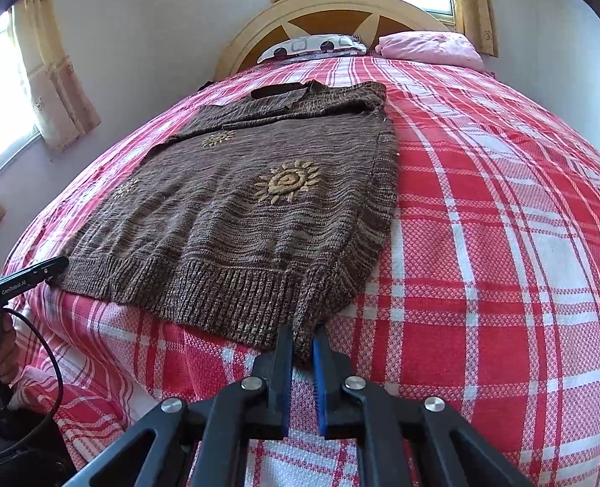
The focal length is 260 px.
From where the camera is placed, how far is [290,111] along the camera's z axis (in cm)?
37.3

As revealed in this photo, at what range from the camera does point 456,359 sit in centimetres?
9.7

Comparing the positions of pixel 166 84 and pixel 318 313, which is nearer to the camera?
pixel 318 313

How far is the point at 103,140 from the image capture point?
49.81 inches

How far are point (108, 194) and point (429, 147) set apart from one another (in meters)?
0.43

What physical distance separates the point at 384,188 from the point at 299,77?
2.559 ft

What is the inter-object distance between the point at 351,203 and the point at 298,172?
2.57 inches

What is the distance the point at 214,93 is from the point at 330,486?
114.5 centimetres

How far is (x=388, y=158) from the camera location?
18.9cm

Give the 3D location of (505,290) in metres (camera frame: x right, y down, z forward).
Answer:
(0.114, 0.023, 0.109)

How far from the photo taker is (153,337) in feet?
0.50

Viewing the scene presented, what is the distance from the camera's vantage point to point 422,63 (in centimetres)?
90.5

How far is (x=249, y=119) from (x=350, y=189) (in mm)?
288

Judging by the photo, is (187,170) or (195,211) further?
(187,170)

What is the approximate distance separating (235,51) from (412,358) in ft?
7.06

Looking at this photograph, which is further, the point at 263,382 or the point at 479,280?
the point at 479,280

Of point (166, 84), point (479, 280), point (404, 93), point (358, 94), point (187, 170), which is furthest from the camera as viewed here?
point (166, 84)

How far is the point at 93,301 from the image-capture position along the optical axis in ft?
0.56

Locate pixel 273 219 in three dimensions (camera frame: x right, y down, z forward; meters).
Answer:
(-0.018, -0.016, 0.178)

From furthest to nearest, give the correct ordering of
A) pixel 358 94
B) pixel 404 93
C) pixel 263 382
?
pixel 404 93 → pixel 358 94 → pixel 263 382

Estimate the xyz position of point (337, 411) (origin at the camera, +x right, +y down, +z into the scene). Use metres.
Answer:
(0.010, 0.046, 0.060)

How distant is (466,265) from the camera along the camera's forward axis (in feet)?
0.41

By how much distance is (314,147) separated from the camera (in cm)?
23.7
